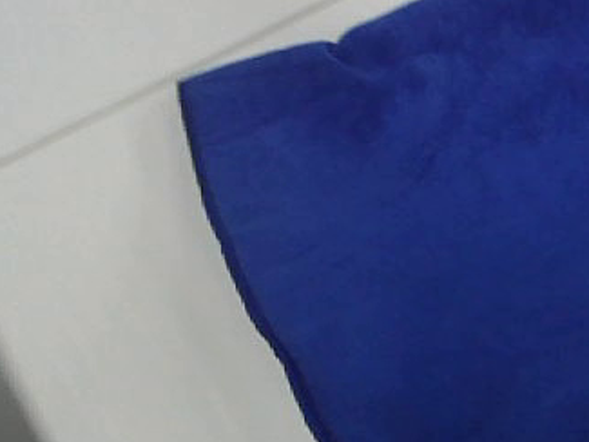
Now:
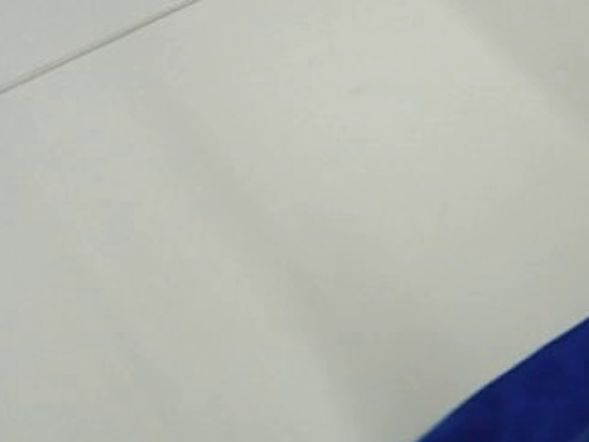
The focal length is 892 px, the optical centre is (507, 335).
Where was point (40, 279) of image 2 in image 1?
[154, 346]
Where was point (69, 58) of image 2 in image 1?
[176, 75]
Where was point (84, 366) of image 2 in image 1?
out of view
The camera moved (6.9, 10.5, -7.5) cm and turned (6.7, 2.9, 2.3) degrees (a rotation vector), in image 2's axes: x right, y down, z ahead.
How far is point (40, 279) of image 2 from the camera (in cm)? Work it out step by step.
In image 1: (154, 346)
Lens distortion: small
Corrected for the turn = (154, 346) rotated by (-6.7, -2.9, -2.3) degrees = (100, 468)
Parallax in y = 468 - 279 = 189 px
Pixels from centre = 468 - 335 = 133 px
Depth = (focal length × move down - pixels from centre × move ahead) / parallax = (892 × 10.5 - 133 × (-7.5)) / 189 = (9366 - (-997.5)) / 189 = 10363.5 / 189 = 54.8 cm
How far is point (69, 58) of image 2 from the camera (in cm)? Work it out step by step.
In image 1: (176, 75)
Lens distortion: small
Corrected for the turn = (176, 75) rotated by (-6.7, -2.9, -2.3) degrees = (125, 195)
Parallax in y = 195 - 58 = 137 px
Pixels from centre = 195 - 335 = -140 px
Depth = (focal length × move down - pixels from centre × move ahead) / parallax = (892 × 10.5 - (-140) × (-7.5)) / 137 = (9366 - 1050) / 137 = 8316 / 137 = 60.7 cm
